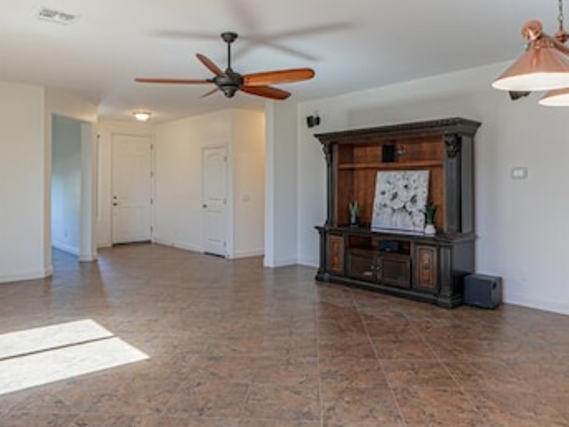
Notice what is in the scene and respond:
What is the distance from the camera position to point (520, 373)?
3584mm

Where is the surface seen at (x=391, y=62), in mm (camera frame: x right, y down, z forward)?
(1166, -1665, 5286)

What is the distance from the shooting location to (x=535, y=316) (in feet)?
16.5

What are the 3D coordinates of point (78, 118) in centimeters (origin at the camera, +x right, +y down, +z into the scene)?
(-322, -150, 756)

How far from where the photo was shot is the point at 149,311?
16.8ft

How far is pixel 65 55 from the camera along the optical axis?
16.4 ft

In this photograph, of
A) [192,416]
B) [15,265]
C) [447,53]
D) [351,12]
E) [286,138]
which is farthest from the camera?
[286,138]

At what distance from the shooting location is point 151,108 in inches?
330

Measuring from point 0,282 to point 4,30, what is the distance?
3.54 metres

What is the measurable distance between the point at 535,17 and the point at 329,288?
3.78 metres

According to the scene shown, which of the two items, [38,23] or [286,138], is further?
[286,138]

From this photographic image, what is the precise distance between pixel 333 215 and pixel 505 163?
2.27 meters

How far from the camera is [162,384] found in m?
3.31

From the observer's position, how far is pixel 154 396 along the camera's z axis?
3146 millimetres

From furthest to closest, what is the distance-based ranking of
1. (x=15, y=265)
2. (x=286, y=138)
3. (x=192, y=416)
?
(x=286, y=138) → (x=15, y=265) → (x=192, y=416)

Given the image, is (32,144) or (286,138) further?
(286,138)

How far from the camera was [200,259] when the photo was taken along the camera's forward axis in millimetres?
8612

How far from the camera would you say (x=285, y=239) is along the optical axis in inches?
312

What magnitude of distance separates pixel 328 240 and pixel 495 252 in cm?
209

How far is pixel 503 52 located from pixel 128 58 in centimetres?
390

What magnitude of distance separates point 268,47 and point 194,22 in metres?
0.91

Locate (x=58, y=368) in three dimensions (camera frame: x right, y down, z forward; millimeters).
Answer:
(-1619, 1098, 3587)

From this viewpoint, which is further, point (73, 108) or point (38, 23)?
point (73, 108)
